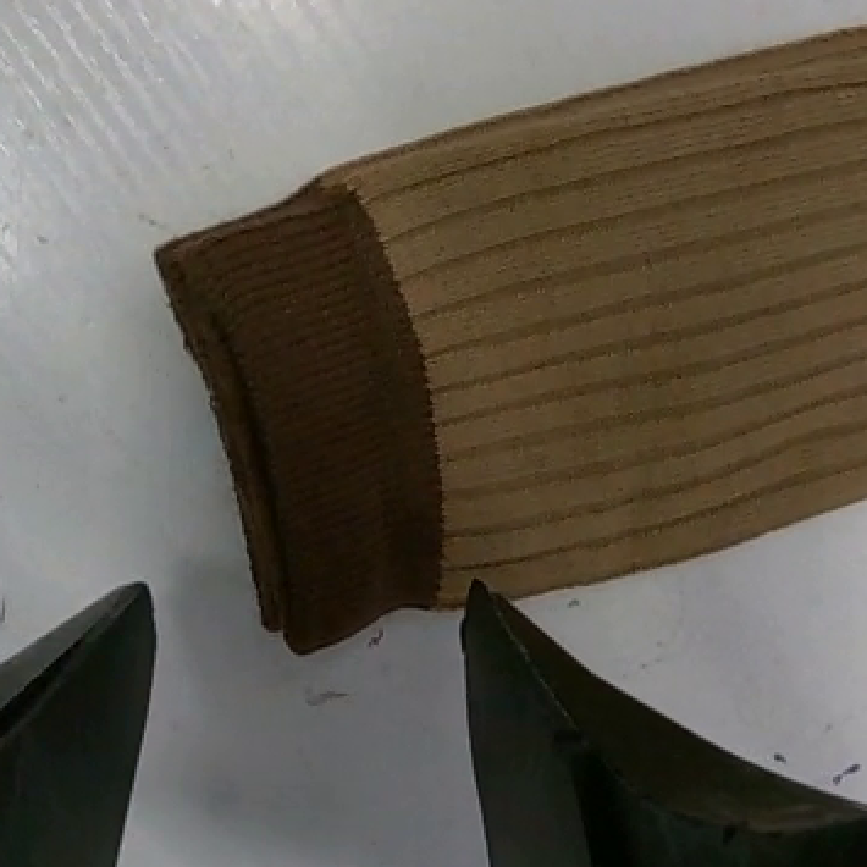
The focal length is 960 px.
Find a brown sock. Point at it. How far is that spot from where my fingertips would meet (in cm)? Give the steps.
Where the fingertips would meet: at (305, 612), depth ~ 14.9 cm
Brown sock: at (594, 338), depth ~ 15.6 cm
Forward = object depth - fingertip depth = 15.6 - 14.9 = 0.7 cm
Right of the fingertips ~ 4.7 cm
Down from the fingertips ~ -4.4 cm
Total distance = sqrt(forward**2 + right**2 + down**2) = sqrt(0.7**2 + 4.7**2 + (-4.4)**2) = 6.5 cm
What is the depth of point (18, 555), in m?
0.16
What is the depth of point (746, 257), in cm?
15.5
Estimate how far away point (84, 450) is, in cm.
15.7
